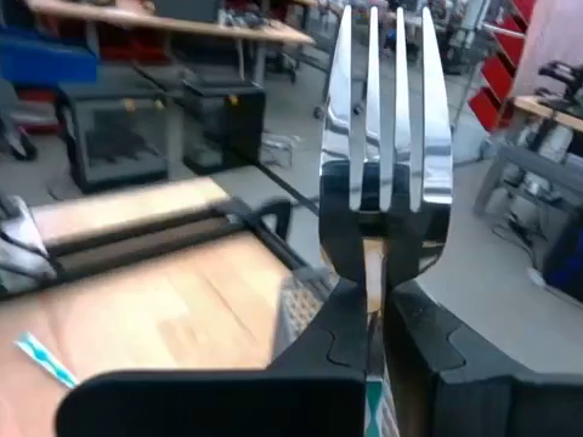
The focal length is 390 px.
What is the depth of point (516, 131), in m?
2.489
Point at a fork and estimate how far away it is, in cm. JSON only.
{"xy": [386, 183], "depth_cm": 8.7}
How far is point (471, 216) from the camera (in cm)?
270.0
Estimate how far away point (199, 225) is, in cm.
61.9
